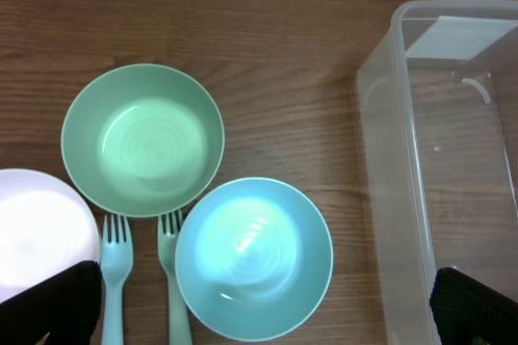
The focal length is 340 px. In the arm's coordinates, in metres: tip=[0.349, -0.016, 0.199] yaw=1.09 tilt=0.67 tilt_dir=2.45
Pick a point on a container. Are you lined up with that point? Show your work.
Container: pixel (478, 79)
Spot straight below the gripper: (227, 243)
Offset right in the image ≈ 0.270 m
Offset up in the image ≈ 0.178 m
Image right, in the arm's axes = (cos(yaw), sin(yaw)) = (cos(1.09), sin(1.09)) = (0.462, 0.887)
Image up, in the arm's axes = (-sin(yaw), cos(yaw)) = (-0.887, 0.462)
Move = offset right · image right + offset up · image up = 0.270 · (0.462, 0.887) + 0.178 · (-0.887, 0.462) = (-0.033, 0.322) m
Target = tip + move = (0.349, -0.016) + (-0.033, 0.322) = (0.316, 0.306) m
Length of the move = √((-0.033)² + 0.322²) = 0.324 m
Lined up (within 0.02 m)? 0.324 ≥ 0.02, so no
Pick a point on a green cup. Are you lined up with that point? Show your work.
Green cup: pixel (144, 127)
Spot straight below the gripper: (227, 243)
Offset right in the image ≈ -0.077 m
Offset up in the image ≈ 0.101 m
Image right, in the arm's axes = (cos(yaw), sin(yaw)) = (cos(1.09), sin(1.09)) = (0.462, 0.887)
Image up, in the arm's axes = (-sin(yaw), cos(yaw)) = (-0.887, 0.462)
Move = offset right · image right + offset up · image up = -0.077 · (0.462, 0.887) + 0.101 · (-0.887, 0.462) = (-0.125, -0.022) m
Target = tip + move = (0.349, -0.016) + (-0.125, -0.022) = (0.224, -0.038) m
Length of the move = √((-0.125)² + (-0.022)²) = 0.127 m
Lined up (within 0.02 m)? 0.127 ≥ 0.02, so no
